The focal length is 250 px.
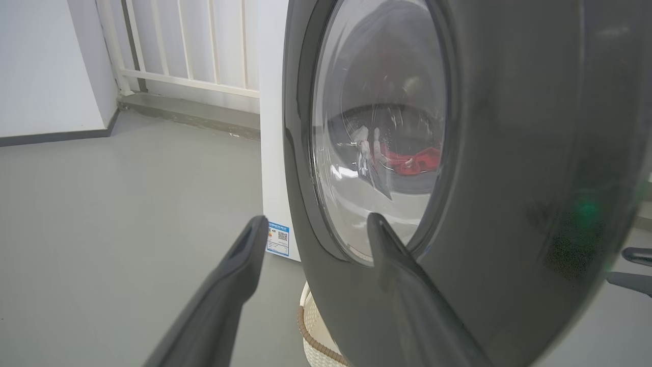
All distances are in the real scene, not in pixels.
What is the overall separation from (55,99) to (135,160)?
54.4cm

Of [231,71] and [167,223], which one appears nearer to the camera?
[167,223]

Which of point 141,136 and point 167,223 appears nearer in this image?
point 167,223

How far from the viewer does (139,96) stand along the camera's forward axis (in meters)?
1.65

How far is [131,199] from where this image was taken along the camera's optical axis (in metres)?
0.91

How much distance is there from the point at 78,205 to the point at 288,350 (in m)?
0.92

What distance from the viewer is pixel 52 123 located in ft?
3.97

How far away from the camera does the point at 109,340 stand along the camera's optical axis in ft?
1.65

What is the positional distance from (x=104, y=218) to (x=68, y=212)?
0.15m

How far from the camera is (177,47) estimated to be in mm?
1368

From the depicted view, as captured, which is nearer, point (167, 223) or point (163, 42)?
point (167, 223)

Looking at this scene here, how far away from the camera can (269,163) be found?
1.835 ft

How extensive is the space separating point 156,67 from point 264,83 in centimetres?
149.0

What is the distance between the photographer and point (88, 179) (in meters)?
1.00

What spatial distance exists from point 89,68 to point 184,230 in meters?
1.11

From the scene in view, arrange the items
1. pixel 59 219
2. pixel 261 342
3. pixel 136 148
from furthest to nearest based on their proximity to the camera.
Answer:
pixel 136 148
pixel 59 219
pixel 261 342

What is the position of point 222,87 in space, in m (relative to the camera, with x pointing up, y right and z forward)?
(0.653, -0.617, 1.446)

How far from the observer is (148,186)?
3.277ft

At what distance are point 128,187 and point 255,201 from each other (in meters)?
0.53

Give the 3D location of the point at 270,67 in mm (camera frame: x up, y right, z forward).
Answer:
(235, -101, 441)

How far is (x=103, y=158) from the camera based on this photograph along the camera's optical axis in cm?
116.6

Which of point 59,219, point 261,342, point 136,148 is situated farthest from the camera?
point 136,148

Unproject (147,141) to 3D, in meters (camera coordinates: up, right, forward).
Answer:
(0.317, -1.006, 1.362)
